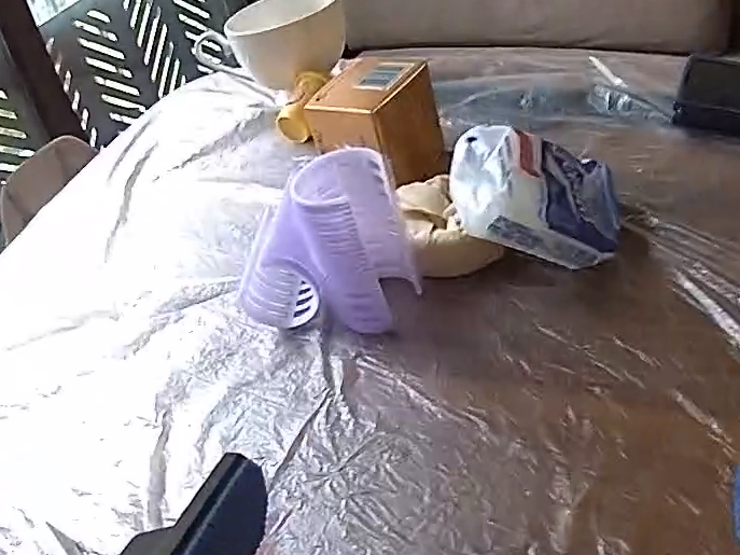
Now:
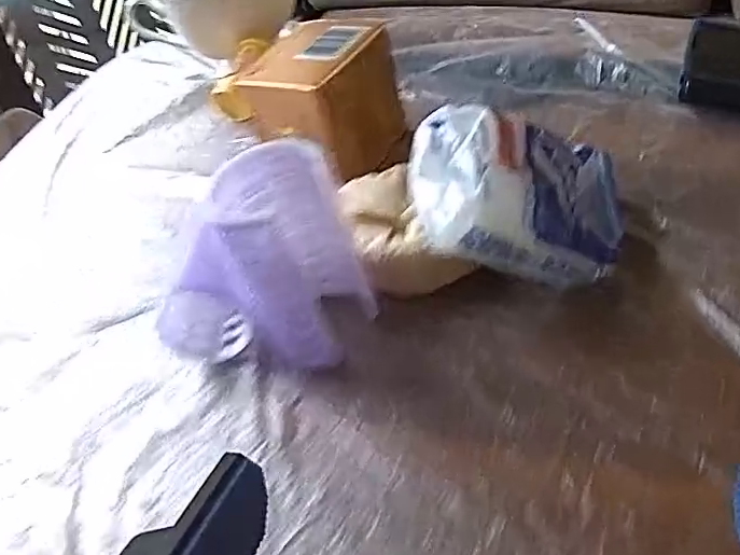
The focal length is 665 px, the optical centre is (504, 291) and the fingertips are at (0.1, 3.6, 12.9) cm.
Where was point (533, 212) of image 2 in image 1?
[547, 208]
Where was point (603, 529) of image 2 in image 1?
[598, 449]
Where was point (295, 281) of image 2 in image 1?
[361, 259]
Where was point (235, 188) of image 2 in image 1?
[312, 184]
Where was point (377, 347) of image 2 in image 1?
[421, 316]
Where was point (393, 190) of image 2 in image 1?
[436, 193]
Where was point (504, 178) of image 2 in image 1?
[524, 180]
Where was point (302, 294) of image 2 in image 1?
[365, 271]
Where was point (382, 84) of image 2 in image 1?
[425, 112]
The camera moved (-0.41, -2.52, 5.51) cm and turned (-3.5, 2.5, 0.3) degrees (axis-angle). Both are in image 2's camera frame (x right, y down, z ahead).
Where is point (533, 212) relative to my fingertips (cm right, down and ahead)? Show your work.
In image 1: (547, 208)
Lens distortion: small
With the camera's turn undone = (547, 208) rotated by (3.5, -2.5, -0.3) degrees = (518, 166)
Disparity in y = 166 − 212 = -46 px
Pixels from centre = 166 − 291 = -125 px
Depth = (focal length × move down − pixels from centre × move ahead) ÷ disparity = (665 × (-2.52) − (-125) × 5.51) ÷ (-46) = (-1675.8 − (-688.75)) ÷ (-46) = -987.05 ÷ (-46) = 21.5 cm
Right of the camera = (x − centre x) × depth ÷ focal length = (533 − 504) × 21.5 ÷ 665 = 0.9 cm
Down from the camera = (y − centre y) × depth ÷ focal length = (212 − 291) × 21.5 ÷ 665 = -2.6 cm
From the fingertips = (right, down, depth) − fingertips = (0.9, -2.6, 21.5) − (0.1, 3.6, 12.9) = (0.8, -6.2, 8.6) cm
Between the fingers? no
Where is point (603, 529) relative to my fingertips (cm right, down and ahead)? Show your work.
In image 1: (598, 449)
Lens distortion: too large to triangulate
Depth by eye ≈ 17.2 cm
Right of the camera ≈ 2.7 cm
Down from the camera ≈ 6.5 cm
From the fingertips = (right, down, depth) − fingertips = (2.7, 6.5, 17.2) − (0.1, 3.6, 12.9) = (2.6, 2.9, 4.3) cm
Between the fingers? no
